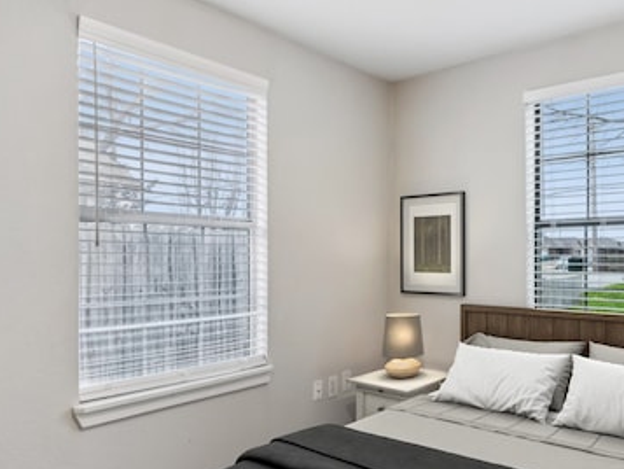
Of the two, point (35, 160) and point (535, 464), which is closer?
point (535, 464)

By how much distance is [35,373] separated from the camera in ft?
7.59

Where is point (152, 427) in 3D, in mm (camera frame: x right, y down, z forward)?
(-737, 928, 2624)

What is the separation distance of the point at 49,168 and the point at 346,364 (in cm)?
207

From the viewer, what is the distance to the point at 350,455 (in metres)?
1.90

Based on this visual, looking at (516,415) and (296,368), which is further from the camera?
(296,368)

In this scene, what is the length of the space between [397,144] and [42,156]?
2.30 metres

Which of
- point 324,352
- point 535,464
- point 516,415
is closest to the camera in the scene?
point 535,464

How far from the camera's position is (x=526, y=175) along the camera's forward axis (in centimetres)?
307

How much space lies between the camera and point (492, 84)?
3.27 metres

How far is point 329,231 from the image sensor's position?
3.46 metres

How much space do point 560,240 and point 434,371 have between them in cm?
119

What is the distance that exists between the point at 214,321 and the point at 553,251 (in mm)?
2006

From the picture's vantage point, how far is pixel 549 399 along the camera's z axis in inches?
91.1

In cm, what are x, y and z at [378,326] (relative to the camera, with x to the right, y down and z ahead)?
(50, 67, 376)

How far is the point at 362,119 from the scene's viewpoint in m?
3.71

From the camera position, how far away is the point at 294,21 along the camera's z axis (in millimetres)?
3019

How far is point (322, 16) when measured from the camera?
2.93 m

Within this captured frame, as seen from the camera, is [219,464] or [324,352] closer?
[219,464]

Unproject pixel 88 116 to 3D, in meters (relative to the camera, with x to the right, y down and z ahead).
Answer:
(-0.94, -0.51, 2.51)

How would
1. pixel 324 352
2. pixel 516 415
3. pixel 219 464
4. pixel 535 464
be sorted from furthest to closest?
pixel 324 352 > pixel 219 464 > pixel 516 415 > pixel 535 464

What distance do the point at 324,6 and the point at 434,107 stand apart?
1.16 metres

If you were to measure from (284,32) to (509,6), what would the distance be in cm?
128
